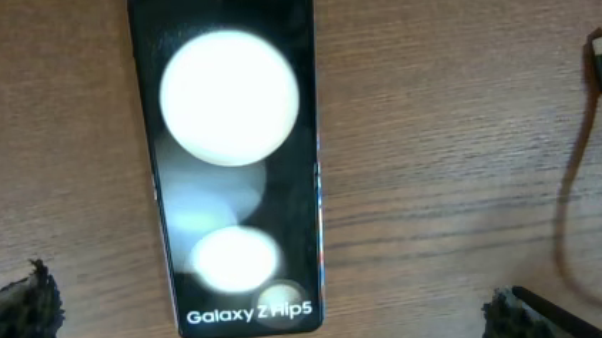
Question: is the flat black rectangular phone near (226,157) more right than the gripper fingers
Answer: no

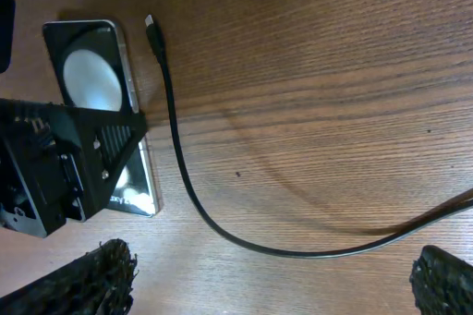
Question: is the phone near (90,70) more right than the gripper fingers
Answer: no

